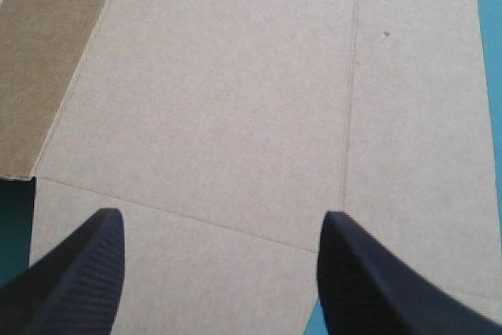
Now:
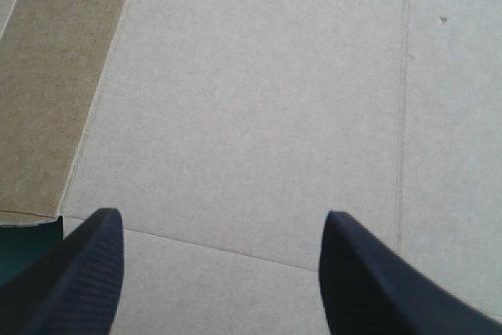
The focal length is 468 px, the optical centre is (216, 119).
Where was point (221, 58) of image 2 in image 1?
[191, 53]
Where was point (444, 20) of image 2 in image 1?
[387, 34]
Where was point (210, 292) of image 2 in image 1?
[170, 252]
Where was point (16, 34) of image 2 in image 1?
[3, 21]
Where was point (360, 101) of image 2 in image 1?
[313, 96]
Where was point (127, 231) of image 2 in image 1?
[96, 195]
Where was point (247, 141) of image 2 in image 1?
[211, 124]
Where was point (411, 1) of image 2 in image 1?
[359, 17]
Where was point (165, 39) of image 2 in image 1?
[142, 34]
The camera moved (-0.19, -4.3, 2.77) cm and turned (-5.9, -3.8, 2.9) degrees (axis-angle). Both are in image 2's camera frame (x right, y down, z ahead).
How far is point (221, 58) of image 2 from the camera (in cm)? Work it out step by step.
In image 1: (191, 53)
Lens distortion: small
Without the rotation = (191, 53) rotated by (5.9, 3.8, -2.9) degrees = (217, 4)
Parallax in y = 4 - 58 = -54 px
Pixels from centre = 4 - 119 = -115 px
Depth = (focal length · move down - pixels from centre · move ahead) / parallax = (468 · (-4.3) - (-115) · 2.77) / (-54) = (-2012.4 - (-318.55)) / (-54) = -1693.85 / (-54) = 31.4 cm
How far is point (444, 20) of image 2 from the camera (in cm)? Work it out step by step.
In image 1: (387, 34)
Lens distortion: small
Without the rotation = (387, 34) rotated by (5.9, 3.8, -2.9) degrees = (422, -30)
Parallax in y = -30 - 20 = -50 px
Pixels from centre = -30 - 119 = -149 px
Depth = (focal length · move down - pixels from centre · move ahead) / parallax = (468 · (-4.3) - (-149) · 2.77) / (-50) = (-2012.4 - (-412.73)) / (-50) = -1599.67 / (-50) = 32.0 cm
